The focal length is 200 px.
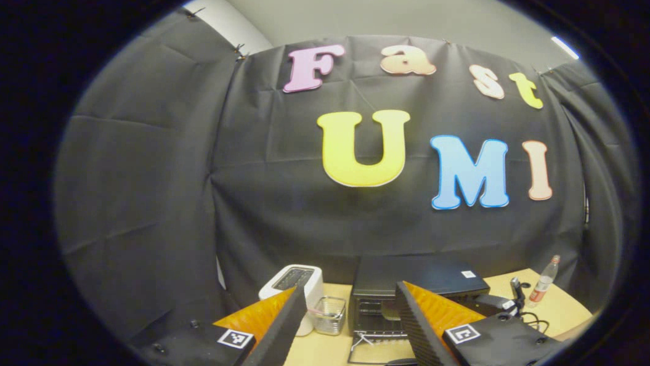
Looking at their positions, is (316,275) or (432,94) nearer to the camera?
(316,275)

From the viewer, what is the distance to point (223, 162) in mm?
800

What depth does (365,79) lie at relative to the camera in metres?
0.710

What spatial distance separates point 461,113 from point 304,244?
878 millimetres

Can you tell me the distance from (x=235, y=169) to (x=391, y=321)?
0.855 meters

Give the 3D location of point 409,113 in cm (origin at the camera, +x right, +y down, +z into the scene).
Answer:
(31.3, -30.9, 66.4)

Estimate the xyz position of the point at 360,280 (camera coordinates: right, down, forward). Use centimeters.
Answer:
(8.4, 26.8, 42.2)

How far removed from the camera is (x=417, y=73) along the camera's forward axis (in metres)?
0.656

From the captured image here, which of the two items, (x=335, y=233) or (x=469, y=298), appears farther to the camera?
(x=335, y=233)

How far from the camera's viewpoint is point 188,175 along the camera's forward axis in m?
0.628

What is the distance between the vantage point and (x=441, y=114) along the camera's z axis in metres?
0.632

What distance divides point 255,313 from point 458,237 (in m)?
0.754

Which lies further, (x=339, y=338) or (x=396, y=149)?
(x=396, y=149)

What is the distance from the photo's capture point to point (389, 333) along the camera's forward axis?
34.1cm

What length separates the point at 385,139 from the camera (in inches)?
26.72

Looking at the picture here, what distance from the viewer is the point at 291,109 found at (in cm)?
76.9

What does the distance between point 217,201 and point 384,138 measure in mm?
755

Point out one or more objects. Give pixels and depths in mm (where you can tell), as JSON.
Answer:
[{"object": "black cable", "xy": [531, 320]}, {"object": "white toaster", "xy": [294, 282], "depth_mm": 471}, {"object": "small wire basket", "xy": [328, 315]}, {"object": "plastic bottle", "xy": [544, 281]}, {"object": "black electric oven", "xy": [417, 276], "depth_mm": 401}]
